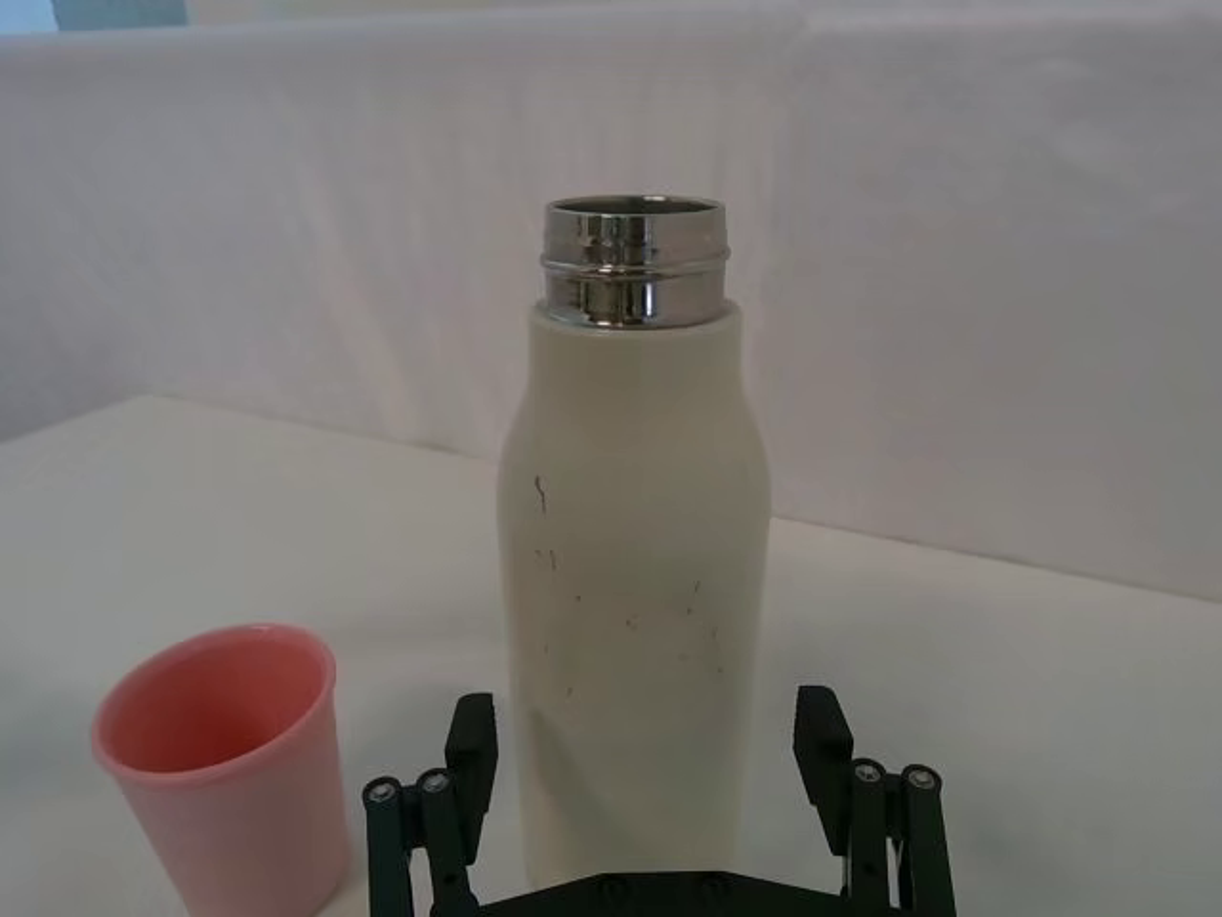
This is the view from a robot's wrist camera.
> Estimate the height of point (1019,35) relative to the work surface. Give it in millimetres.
275
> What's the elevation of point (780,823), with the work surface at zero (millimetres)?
0
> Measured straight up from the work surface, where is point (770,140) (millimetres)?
229
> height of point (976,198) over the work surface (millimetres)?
204
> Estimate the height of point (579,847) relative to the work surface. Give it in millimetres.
70
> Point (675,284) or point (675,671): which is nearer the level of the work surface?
point (675,671)
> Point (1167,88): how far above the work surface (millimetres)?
252
